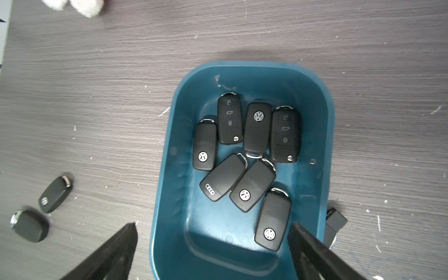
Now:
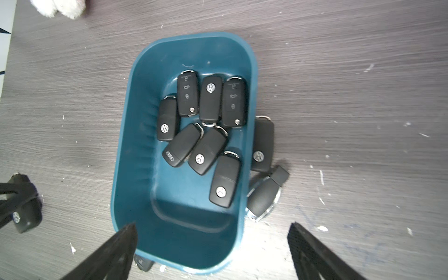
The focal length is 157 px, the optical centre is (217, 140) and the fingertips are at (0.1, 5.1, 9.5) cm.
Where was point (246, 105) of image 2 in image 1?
[300, 140]
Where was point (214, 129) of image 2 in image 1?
[260, 162]
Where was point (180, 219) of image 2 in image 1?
[217, 257]
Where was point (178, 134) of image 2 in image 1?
[219, 165]
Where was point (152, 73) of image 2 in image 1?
[194, 95]
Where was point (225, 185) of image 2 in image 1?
[274, 227]
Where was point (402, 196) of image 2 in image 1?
out of view
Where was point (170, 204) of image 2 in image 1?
[205, 238]
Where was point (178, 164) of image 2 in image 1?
[218, 199]
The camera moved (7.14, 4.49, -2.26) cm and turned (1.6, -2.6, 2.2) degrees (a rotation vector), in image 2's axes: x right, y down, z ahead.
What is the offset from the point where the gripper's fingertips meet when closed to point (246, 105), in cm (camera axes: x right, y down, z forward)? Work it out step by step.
Match in image 1: (300, 140)
Lens distortion: small
Without the rotation = (300, 140) rotated by (-1.6, 2.6, -2.2) degrees = (309, 141)
Parallax in x = 309 − 246 = 63 px
Pixels from centre = 309 − 217 = 92 px
Depth = (focal length × move right − pixels from centre × move ahead) / parallax = (157 × 7.14 − 92 × (-2.26)) / 63 = (1120.98 − (-207.92)) / 63 = 1328.9 / 63 = 21.1 cm
Right of the camera ≈ 3.9 cm
Down from the camera ≈ -4.4 cm
Offset = (right, down, depth) − fingertips = (3.9, -4.4, 21.1) − (0.1, 5.1, 9.5) = (3.8, -9.5, 11.6) cm
Between the fingers? no
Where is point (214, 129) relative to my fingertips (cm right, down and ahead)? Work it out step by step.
Match in image 1: (260, 162)
Lens distortion: small
Without the rotation = (260, 162) rotated by (-1.6, 2.6, -2.2) degrees = (269, 165)
Parallax in x = 269 − 214 = 55 px
Pixels from centre = 269 − 217 = 52 px
Depth = (focal length × move right − pixels from centre × move ahead) / parallax = (157 × 7.14 − 52 × (-2.26)) / 55 = (1120.98 − (-117.52)) / 55 = 1238.5 / 55 = 22.5 cm
Right of the camera = (x − centre x) × depth / focal length = (214 − 217) × 22.5 / 157 = -0.4 cm
Down from the camera = (y − centre y) × depth / focal length = (129 − 140) × 22.5 / 157 = -1.6 cm
Offset = (right, down, depth) − fingertips = (-0.4, -1.6, 22.5) − (0.1, 5.1, 9.5) = (-0.5, -6.7, 13.0) cm
Between the fingers? no
